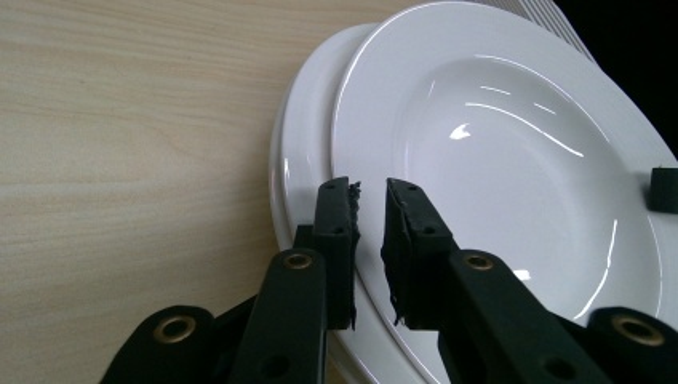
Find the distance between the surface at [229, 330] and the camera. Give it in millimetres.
Roughly 63mm.
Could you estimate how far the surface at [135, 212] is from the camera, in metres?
Close to 0.13m.
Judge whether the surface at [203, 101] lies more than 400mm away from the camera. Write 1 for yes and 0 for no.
0
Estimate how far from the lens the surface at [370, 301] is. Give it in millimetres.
That's 97mm.
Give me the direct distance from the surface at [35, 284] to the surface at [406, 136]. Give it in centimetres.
My estimate is 15cm.
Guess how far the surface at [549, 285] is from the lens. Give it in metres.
Approximately 0.18m.
